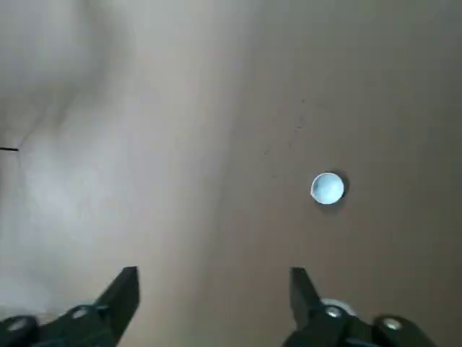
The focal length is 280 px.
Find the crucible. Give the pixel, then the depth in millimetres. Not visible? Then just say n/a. 328,189, 594 mm
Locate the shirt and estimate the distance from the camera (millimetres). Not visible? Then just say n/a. n/a
